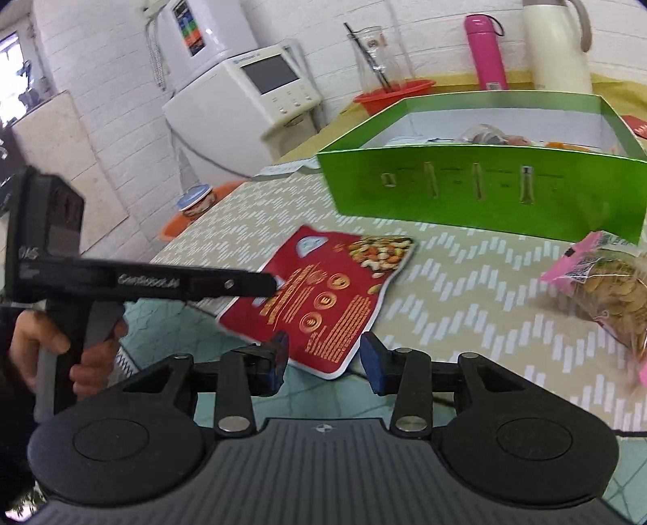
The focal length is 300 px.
How far away does the surface at (375,5) sit from the point where this was shot? Use centimeters. Roughly is fine. Answer in JSON. -> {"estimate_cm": 52}
How far does the surface at (445,290) lie from the point of view of this shot? Use centimeters. Roughly is fine. Answer in JSON. -> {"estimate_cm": 18}
Which is nearer to the camera, would you say: the surface at (174,60) or the surface at (212,304)? Answer in JSON. -> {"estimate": "surface at (212,304)"}
Looking at this photo, what's the depth of the surface at (246,292)? Use centimeters. Roughly is fine. Answer in JSON. -> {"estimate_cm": 18}
distance camera the surface at (148,64)
Use centimeters. Roughly is fine. Answer in JSON. -> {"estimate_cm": 79}
The surface at (187,97) is less than 200 cm from camera, true? Answer in JSON. -> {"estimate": true}
Work out how far the surface at (445,290) is from the surface at (375,5). Use centimeters. Roughly is fine. Answer in JSON. -> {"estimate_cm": 72}
